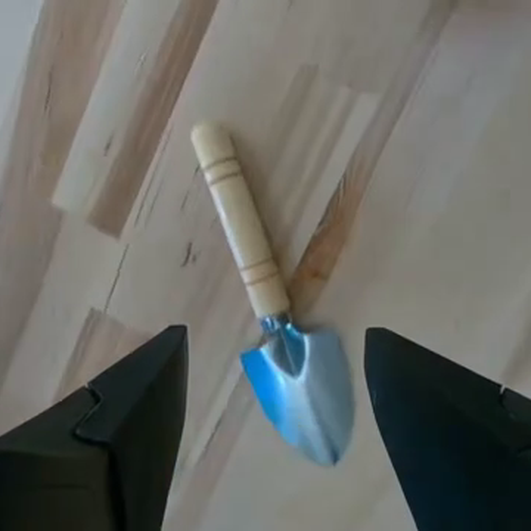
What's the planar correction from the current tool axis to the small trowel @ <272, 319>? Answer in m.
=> Right by 0.009 m, down by 0.042 m.
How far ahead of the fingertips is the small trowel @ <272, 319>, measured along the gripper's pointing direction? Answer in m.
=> About 0.103 m.
